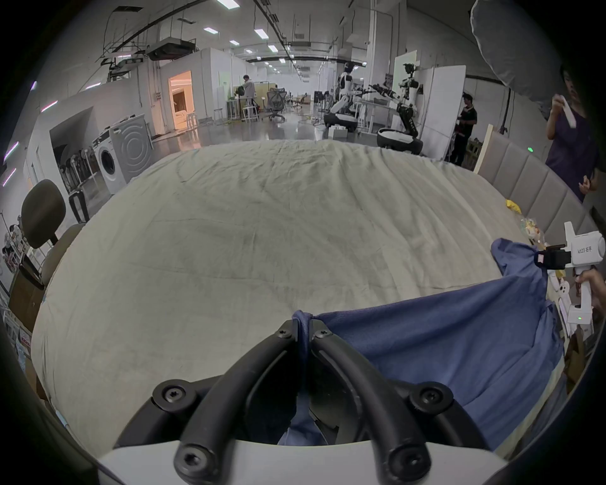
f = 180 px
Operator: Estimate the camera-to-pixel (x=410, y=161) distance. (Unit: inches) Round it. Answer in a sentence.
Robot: The depth of pixel (x=410, y=161) is 26 inches.
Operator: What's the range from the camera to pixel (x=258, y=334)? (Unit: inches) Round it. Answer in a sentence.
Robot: The distance between the lens and pixel (x=258, y=334) is 7 inches.
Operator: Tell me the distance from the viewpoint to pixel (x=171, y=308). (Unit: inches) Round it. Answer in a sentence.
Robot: Pixel (x=171, y=308) has a depth from the camera of 7 inches.
